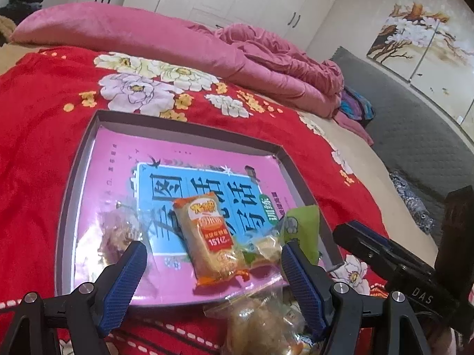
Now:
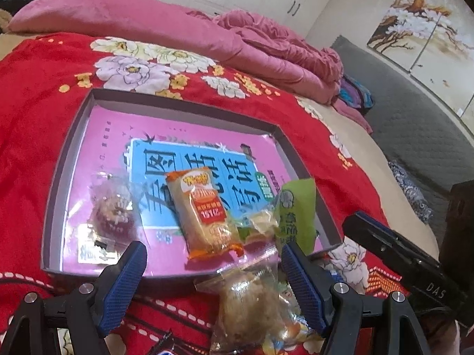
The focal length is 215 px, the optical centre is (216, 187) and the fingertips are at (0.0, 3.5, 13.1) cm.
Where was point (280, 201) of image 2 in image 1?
[285, 227]
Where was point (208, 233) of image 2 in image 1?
[216, 260]
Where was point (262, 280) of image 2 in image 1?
[267, 306]
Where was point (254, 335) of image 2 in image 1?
out of view
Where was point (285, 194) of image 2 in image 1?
[290, 221]
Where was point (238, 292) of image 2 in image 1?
[245, 317]
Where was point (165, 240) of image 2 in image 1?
[173, 266]
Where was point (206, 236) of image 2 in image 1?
[214, 264]
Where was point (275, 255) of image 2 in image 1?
[280, 281]
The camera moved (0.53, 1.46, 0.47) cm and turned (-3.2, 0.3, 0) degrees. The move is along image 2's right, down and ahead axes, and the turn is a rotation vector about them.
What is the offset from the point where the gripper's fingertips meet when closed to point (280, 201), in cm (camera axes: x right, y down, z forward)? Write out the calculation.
Same point in image 1: (285, 227)
Lens distortion: too large to triangulate
Estimated depth ~ 19.9 cm
Right of the camera ~ 6.1 cm
Down from the camera ~ 1.3 cm
From the fingertips = (right, down, depth) - fingertips = (6.1, 1.3, 19.9) - (0.0, 3.5, 13.1) = (6.1, -2.2, 6.8) cm
Between the fingers? no
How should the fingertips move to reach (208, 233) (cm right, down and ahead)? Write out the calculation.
Same point in image 1: (216, 260)
Lens distortion: too large to triangulate
Estimated depth ~ 17.3 cm
Right of the camera = (x - centre x) * depth / focal length = (208 - 216) * 17.3 / 215 = -0.6 cm
Down from the camera = (y - centre y) * depth / focal length = (233 - 187) * 17.3 / 215 = 3.7 cm
From the fingertips = (right, down, depth) - fingertips = (-0.6, 3.7, 17.3) - (0.0, 3.5, 13.1) = (-0.6, 0.2, 4.2) cm
Between the fingers? no
